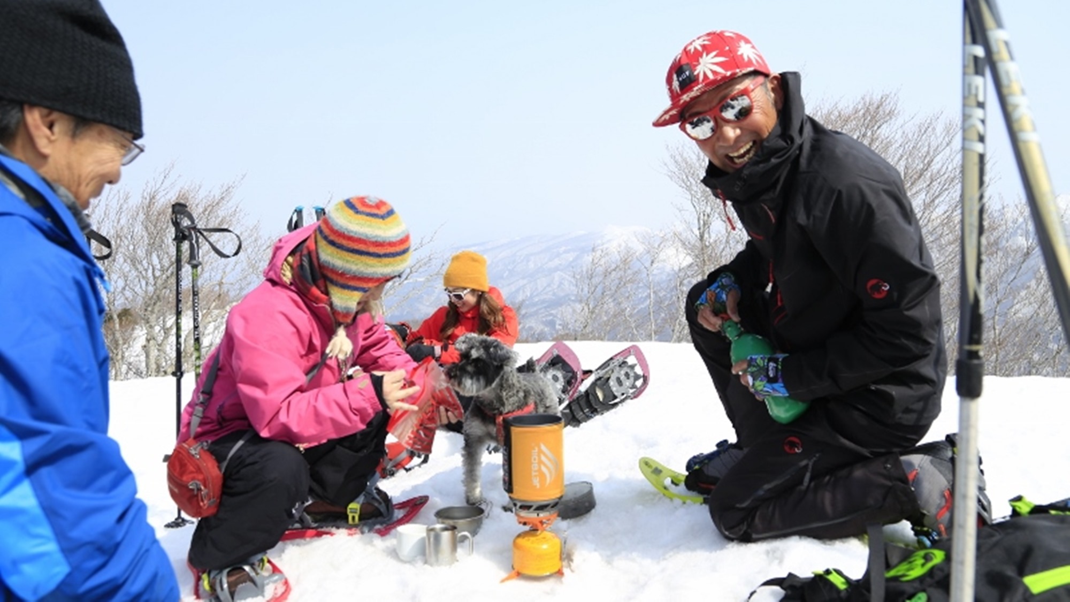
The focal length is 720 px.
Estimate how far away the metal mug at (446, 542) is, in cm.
310.5
